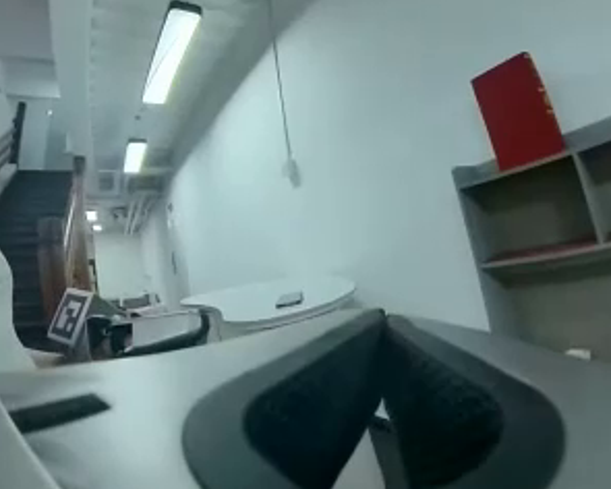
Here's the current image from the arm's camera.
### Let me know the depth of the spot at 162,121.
3.291 m

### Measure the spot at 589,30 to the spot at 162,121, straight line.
3.764 m

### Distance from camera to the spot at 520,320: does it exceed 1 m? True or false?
false

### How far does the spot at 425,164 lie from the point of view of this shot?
0.940 m

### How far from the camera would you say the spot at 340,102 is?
1.219 m

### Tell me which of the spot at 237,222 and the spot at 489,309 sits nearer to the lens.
the spot at 489,309

